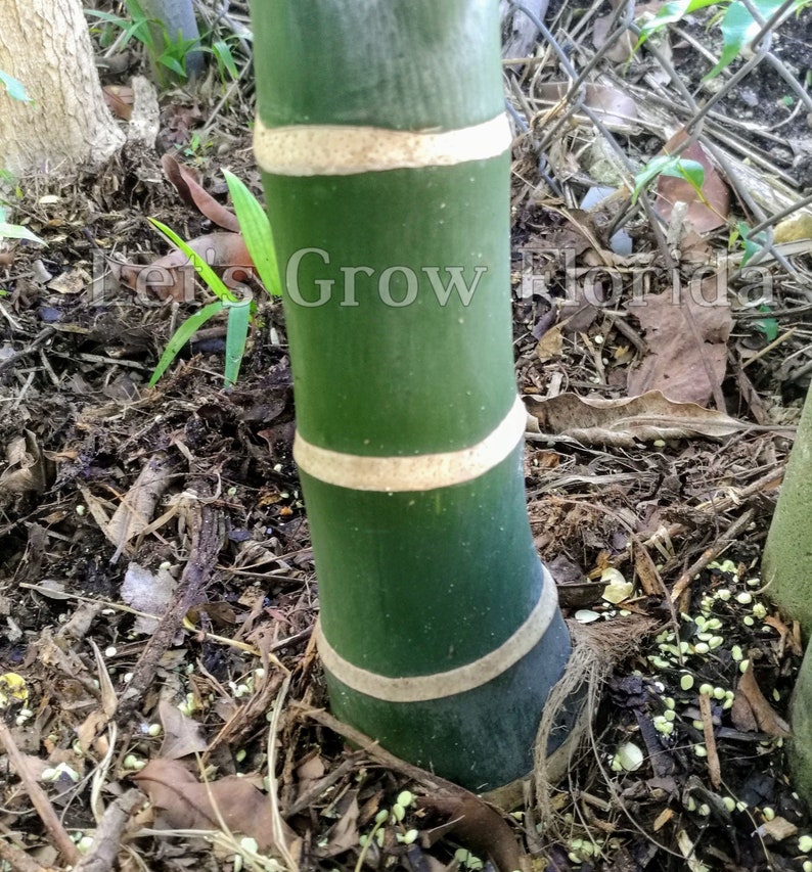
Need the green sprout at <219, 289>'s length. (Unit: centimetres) 12.2 centimetres
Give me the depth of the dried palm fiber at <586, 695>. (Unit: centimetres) 51.2 centimetres
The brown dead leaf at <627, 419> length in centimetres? 12.2 centimetres
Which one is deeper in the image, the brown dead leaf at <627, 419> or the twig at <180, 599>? the brown dead leaf
